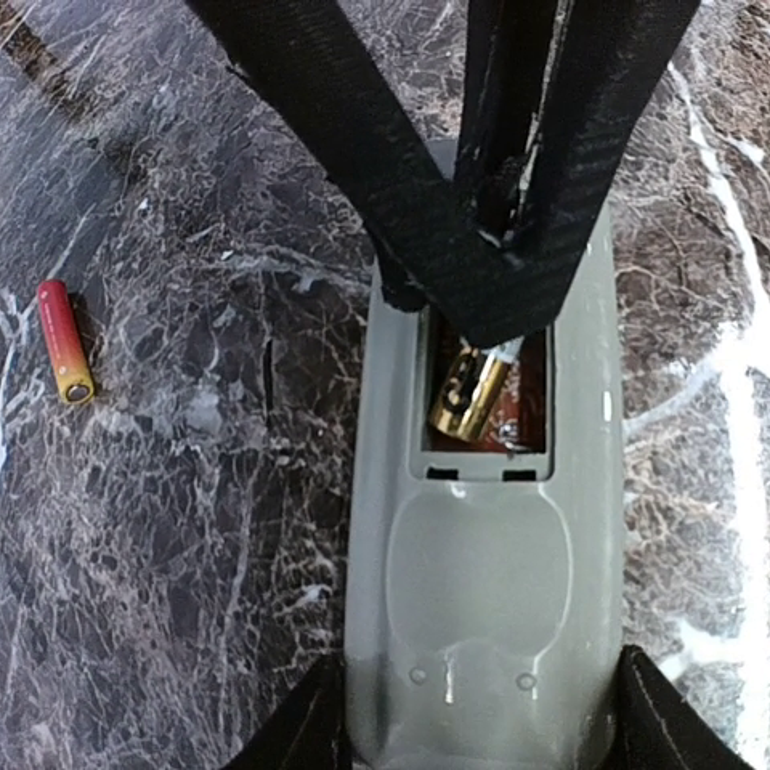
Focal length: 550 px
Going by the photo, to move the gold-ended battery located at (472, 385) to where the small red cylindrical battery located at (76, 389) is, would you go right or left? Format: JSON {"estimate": "left"}
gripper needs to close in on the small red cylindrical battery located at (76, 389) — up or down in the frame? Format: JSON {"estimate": "up"}
